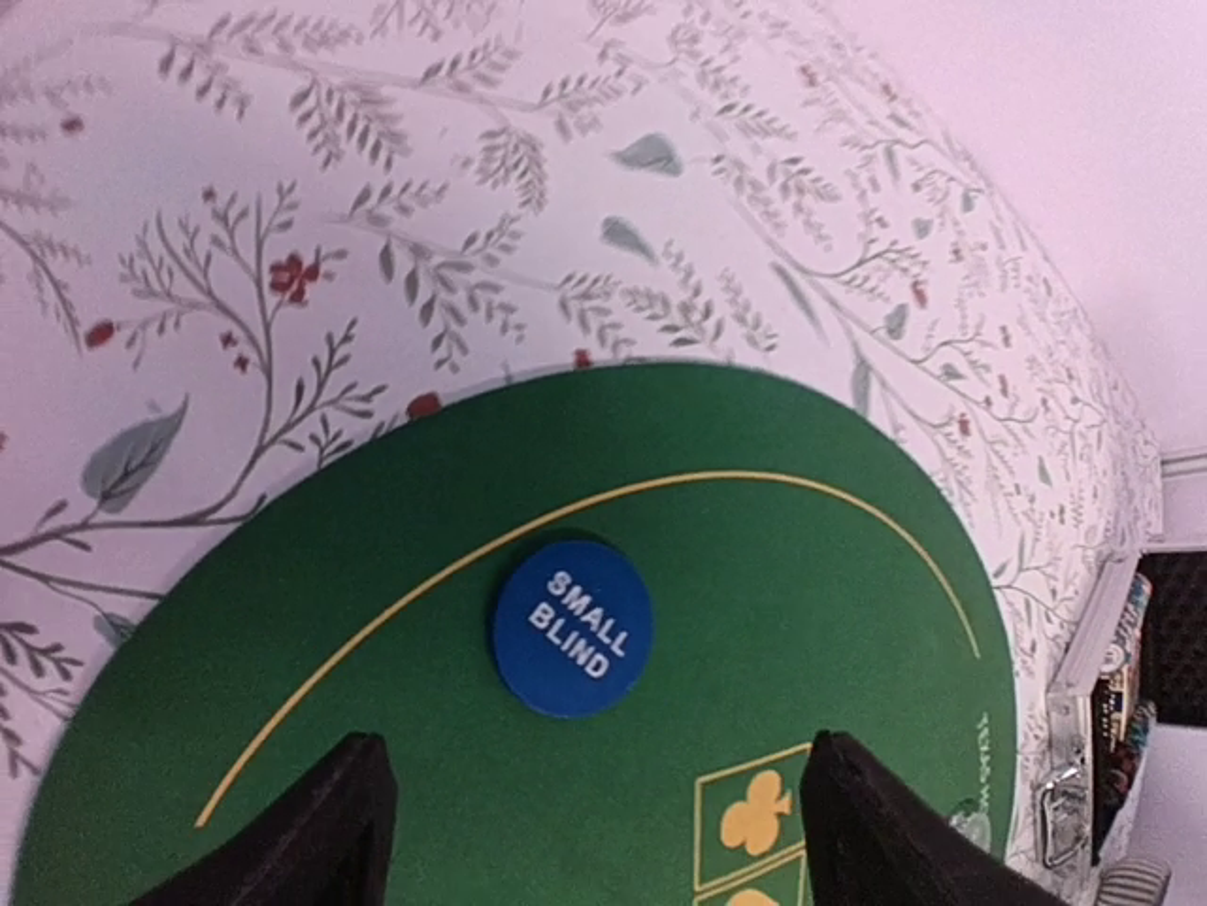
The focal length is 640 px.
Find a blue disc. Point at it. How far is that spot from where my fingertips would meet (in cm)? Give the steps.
Where the fingertips would meet: pixel (599, 770), depth ≈ 9.4 cm
Blue disc: pixel (576, 612), depth ≈ 16.7 cm
Ahead = object depth - fingertip depth = 16.7 - 9.4 = 7.3 cm
Right of the fingertips ≈ -0.6 cm
Down from the fingertips ≈ -0.7 cm
Distance = √(ahead² + right² + down²) = √(7.3² + (-0.6)² + (-0.7)²) = 7.4 cm
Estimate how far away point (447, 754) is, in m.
0.146
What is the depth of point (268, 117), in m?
0.144
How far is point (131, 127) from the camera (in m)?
0.124
